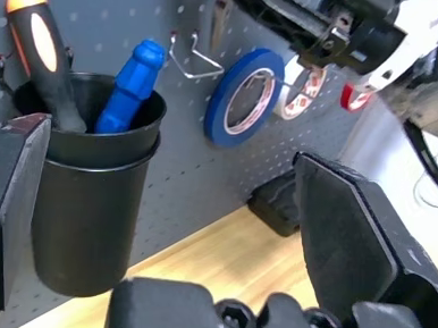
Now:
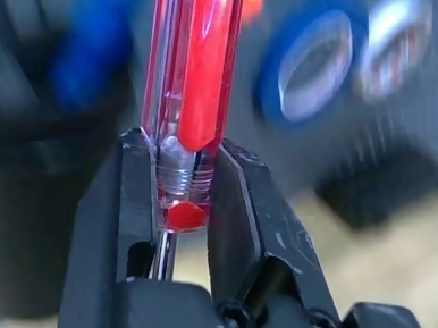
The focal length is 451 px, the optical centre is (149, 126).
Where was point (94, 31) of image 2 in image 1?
[133, 87]
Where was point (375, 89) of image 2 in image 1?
[289, 116]
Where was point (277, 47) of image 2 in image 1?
[222, 88]
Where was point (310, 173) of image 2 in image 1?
[243, 186]
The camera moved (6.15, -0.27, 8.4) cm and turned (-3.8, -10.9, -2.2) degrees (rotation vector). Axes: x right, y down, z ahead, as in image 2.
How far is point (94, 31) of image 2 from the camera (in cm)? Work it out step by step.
In image 1: (133, 87)
Lens distortion: small
Without the rotation = (133, 87) rotated by (3.8, 10.9, 2.2) degrees = (222, 57)
Disparity in x = 222 − 94 = 128 px
Pixels from centre = 222 − 149 = 73 px
Depth = (focal length × move right − pixels from centre × move ahead) ÷ disparity = (451 × 6.15 − 73 × 8.4) ÷ 128 = (2773.65 − 613.2) ÷ 128 = 2160.45 ÷ 128 = 16.9 cm
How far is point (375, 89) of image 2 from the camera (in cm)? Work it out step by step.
In image 1: (289, 116)
Lens distortion: small
Without the rotation = (289, 116) rotated by (3.8, 10.9, 2.2) degrees = (392, 91)
Disparity in x = 392 − 375 = 17 px
Pixels from centre = 392 − 149 = 243 px
Depth = (focal length × move right − pixels from centre × move ahead) ÷ disparity = (451 × 6.15 − 243 × 8.4) ÷ 17 = (2773.65 − 2041.2) ÷ 17 = 732.45 ÷ 17 = 43.1 cm
